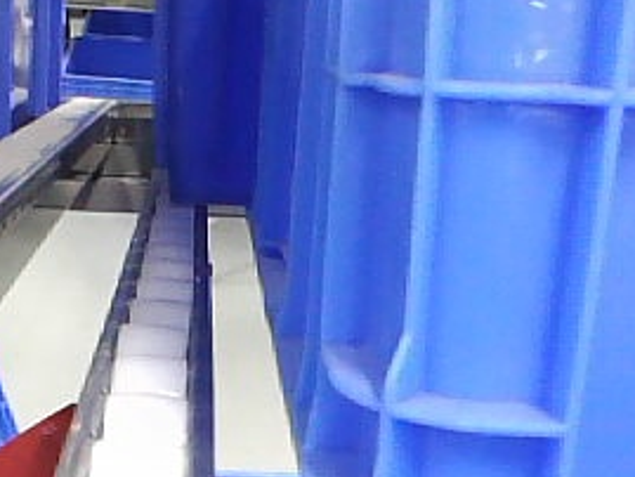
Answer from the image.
camera range gap the point at (199, 31) over the point at (428, 350)	15 inches
measured distance the point at (102, 419) to the point at (199, 31)	14 inches
the point at (102, 419) camera depth	12 inches
distance camera to the point at (508, 86)	8 inches
